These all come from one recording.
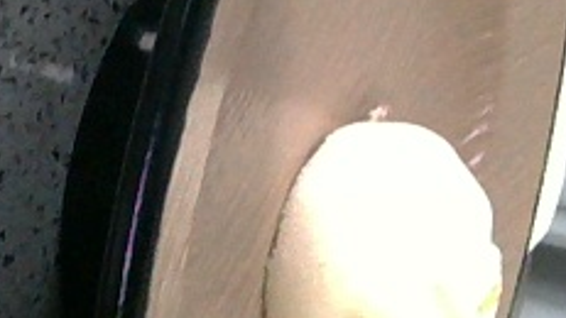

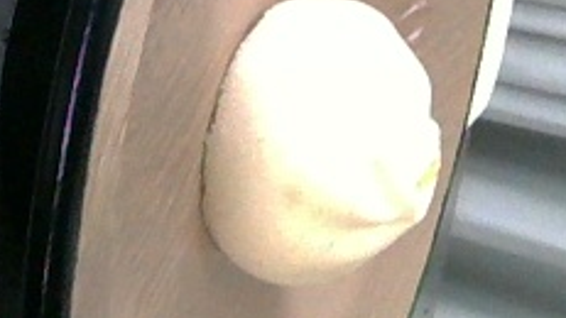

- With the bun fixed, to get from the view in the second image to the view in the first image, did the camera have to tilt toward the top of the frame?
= yes
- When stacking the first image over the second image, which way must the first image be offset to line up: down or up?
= up
